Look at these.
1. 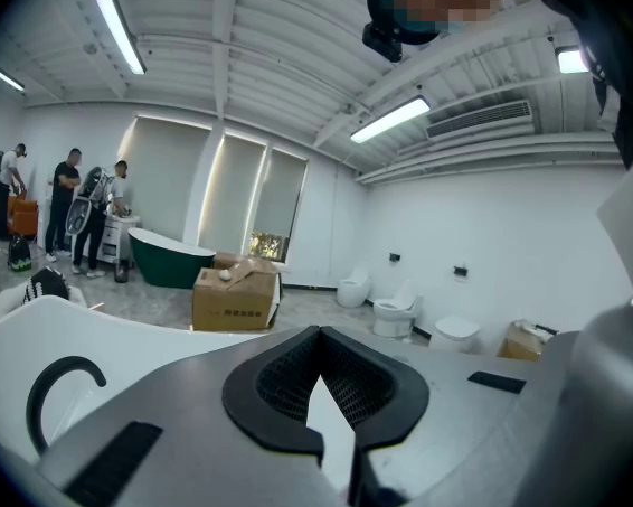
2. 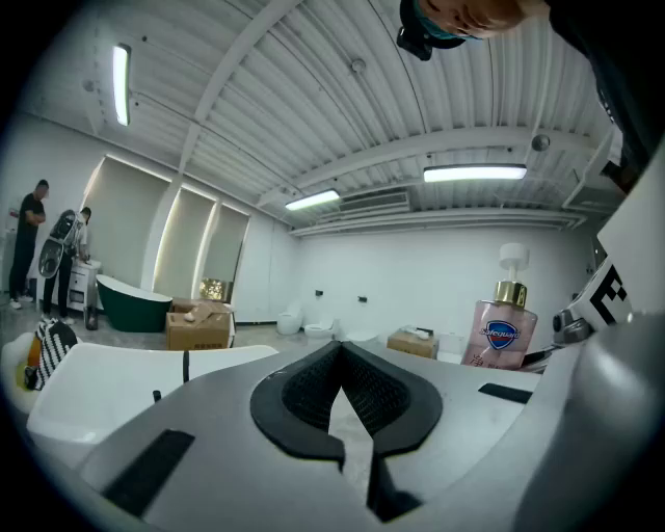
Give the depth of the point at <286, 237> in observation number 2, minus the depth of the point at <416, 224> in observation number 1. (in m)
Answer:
1.62 m
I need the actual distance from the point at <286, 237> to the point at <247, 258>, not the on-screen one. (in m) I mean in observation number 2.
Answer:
1.20 m
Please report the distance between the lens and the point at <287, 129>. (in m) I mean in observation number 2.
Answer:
1.43 m
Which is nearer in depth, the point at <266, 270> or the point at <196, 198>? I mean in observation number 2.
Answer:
The point at <196, 198>
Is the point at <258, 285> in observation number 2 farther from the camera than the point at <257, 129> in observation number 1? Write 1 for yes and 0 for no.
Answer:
1
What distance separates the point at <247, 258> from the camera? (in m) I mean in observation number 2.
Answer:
3.24 m
